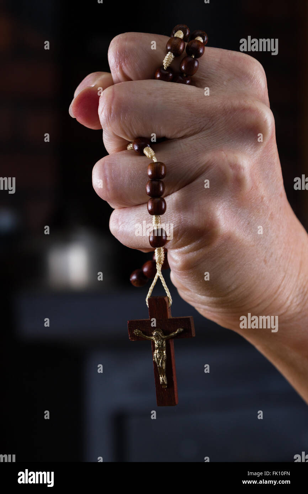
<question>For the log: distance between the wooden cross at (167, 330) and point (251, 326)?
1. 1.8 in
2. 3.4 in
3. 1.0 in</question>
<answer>1. 1.8 in</answer>
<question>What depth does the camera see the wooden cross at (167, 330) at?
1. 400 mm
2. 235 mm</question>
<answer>2. 235 mm</answer>
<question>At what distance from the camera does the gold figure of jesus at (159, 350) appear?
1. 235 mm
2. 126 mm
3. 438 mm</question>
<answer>1. 235 mm</answer>
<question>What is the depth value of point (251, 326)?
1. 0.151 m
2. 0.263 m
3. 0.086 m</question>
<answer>2. 0.263 m</answer>
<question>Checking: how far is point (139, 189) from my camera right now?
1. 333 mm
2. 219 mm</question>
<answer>2. 219 mm</answer>
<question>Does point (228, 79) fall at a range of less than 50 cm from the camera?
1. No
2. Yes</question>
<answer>2. Yes</answer>
